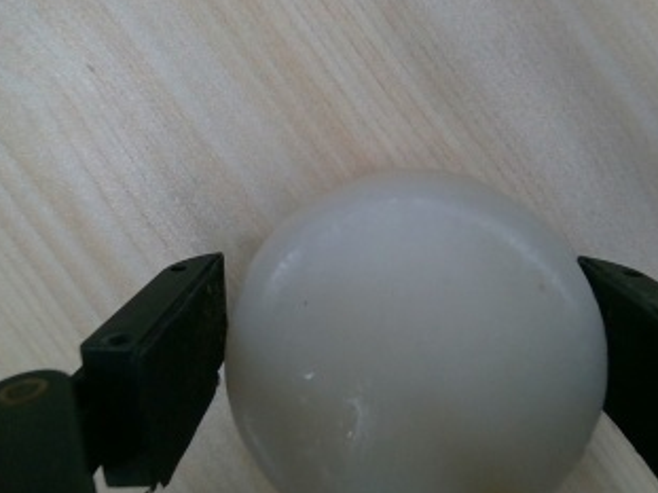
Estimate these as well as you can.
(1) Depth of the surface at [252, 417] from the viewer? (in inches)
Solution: 2.7
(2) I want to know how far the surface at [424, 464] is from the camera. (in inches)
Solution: 2.5
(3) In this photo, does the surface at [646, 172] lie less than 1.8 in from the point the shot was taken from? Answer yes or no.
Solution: No
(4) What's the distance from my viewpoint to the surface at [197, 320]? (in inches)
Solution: 3.1
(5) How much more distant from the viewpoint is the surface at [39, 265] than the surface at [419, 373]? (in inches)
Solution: 2.1
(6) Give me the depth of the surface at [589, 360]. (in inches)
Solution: 2.5
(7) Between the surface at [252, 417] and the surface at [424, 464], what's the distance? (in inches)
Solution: 1.0
